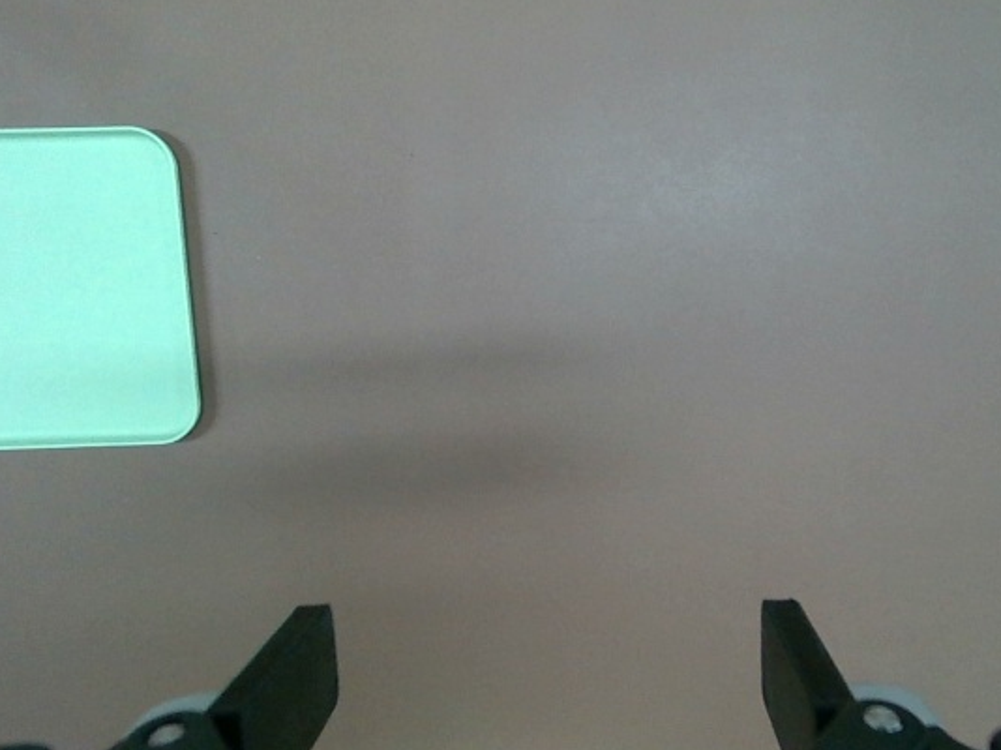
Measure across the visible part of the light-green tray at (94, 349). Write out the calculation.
Real span ~ 26.8 cm
Opposite edges: (96, 128), (96, 445)
Span in pixels = 445 - 128 = 317 px
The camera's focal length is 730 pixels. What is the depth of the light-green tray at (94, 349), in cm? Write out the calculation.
Depth = focal length * real span / span in pixels = 730 * 26.8 / 317 = 61.7 cm
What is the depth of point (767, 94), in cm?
60.2
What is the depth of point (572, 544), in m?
0.650
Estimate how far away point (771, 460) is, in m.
0.643
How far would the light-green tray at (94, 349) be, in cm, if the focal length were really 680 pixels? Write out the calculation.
Depth = focal length * real span / span in pixels = 680 * 26.8 / 317 = 57.5 cm
